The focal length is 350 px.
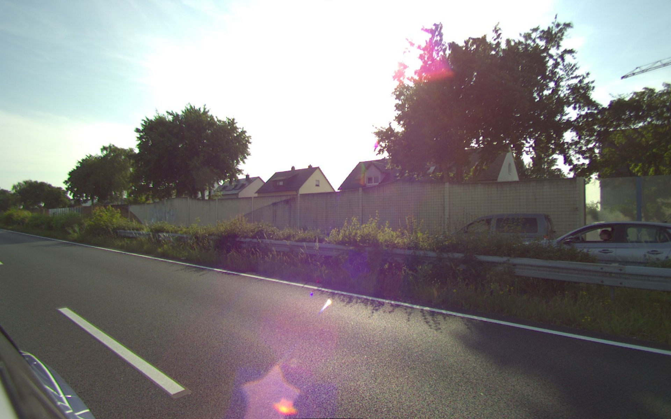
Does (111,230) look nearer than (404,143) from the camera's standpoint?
Yes

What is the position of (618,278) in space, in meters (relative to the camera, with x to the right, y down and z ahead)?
(4.17, 0.98, 5.05)

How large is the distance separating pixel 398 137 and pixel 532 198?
976 centimetres

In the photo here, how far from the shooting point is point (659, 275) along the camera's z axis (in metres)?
4.80

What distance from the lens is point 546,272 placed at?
5.65 m

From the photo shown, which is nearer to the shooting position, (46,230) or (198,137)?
(46,230)

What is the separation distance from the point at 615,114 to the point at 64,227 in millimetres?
33522

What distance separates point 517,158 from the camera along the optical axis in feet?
68.7

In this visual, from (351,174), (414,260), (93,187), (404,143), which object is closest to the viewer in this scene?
(414,260)

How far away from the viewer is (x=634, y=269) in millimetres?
4909

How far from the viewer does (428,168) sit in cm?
2241

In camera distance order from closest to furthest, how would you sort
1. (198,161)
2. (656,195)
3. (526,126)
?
1. (656,195)
2. (526,126)
3. (198,161)

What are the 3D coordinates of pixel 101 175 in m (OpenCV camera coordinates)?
(-45.44, -6.38, 69.27)

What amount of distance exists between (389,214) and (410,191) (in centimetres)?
196

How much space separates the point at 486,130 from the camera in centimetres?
2165

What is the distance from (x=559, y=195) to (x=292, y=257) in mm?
13287

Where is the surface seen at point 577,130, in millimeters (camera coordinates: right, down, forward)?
(13914, -4293, 19658)

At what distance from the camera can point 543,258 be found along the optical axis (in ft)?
18.7

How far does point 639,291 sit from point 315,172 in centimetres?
5646

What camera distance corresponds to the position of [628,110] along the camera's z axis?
15591 millimetres

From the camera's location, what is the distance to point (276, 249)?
10036mm

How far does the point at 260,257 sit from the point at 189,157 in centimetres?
3913

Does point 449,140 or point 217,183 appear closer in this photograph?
point 449,140
